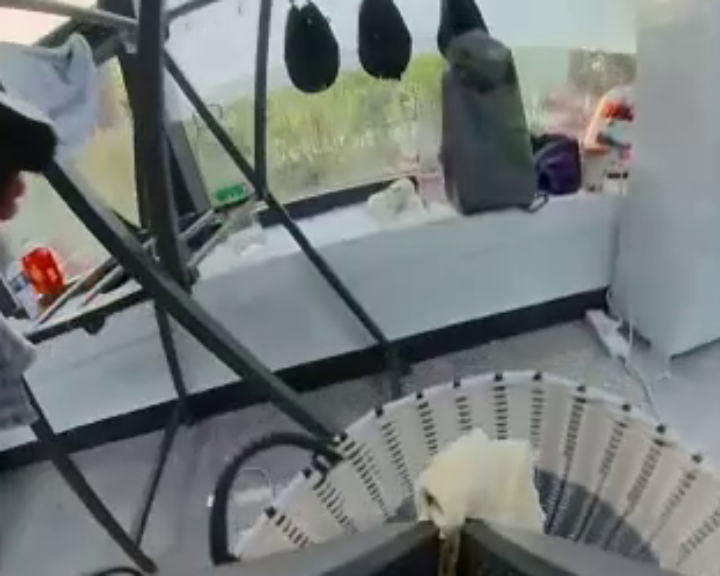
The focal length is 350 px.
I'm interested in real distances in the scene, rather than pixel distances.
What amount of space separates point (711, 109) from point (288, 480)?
3.894 feet

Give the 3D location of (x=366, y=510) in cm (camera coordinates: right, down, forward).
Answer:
(-0.3, 21.5, 30.4)

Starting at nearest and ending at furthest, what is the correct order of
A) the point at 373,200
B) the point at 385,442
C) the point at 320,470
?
the point at 320,470
the point at 385,442
the point at 373,200

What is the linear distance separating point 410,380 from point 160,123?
784 mm

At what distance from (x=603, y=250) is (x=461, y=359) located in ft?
1.666

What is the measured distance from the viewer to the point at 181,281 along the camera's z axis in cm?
33.6

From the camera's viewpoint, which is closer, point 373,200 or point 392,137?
point 373,200

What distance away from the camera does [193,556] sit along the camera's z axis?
633 millimetres

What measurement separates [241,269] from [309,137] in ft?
1.482

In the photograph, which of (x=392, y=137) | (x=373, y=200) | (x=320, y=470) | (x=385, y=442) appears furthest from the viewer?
(x=392, y=137)

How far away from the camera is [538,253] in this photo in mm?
819

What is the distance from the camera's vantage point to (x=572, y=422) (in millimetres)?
289

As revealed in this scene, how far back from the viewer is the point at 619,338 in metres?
0.758

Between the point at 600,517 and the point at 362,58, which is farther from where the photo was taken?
the point at 362,58

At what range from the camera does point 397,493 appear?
1.071 feet

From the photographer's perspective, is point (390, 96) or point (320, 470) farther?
point (390, 96)

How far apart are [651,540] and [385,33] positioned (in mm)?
1147

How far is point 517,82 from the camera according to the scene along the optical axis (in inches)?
28.98

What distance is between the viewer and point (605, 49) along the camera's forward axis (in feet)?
2.915

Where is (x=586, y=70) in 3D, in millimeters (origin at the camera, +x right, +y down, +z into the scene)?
(679, -753, 927)

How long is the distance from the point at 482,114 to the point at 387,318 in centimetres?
53.3

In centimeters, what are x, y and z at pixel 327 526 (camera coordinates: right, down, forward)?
(-3.9, 20.8, 27.3)

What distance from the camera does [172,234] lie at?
31.7 centimetres
